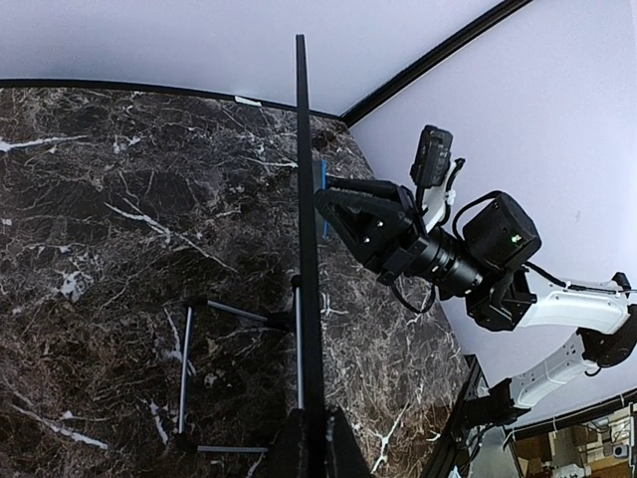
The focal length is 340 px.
<question>Which one is more distant from the lens: pixel (26, 250) or pixel (164, 237)?</question>
<answer>I think pixel (164, 237).</answer>
<question>Compute the norm of the vector from pixel (164, 237) to pixel (125, 275).</question>
<answer>Somewhere around 6.4cm.</answer>
<question>What depth would a depth sensor at the camera report for pixel (397, 310)?</question>
<answer>It's roughly 61.2cm from the lens.</answer>
<question>Check which of pixel (64, 148) and pixel (371, 87) is farther from the camera.</question>
<answer>Pixel (371, 87) sits farther back.</answer>
<question>What's the depth to pixel (125, 275)?</question>
<answer>About 29.3cm.</answer>
<question>i need the depth for pixel (221, 393)</question>
<answer>I'd estimate 30.8cm.</answer>
<question>How far is it from pixel (64, 148) over to pixel (26, 250)?</question>
<answer>~12.3cm</answer>
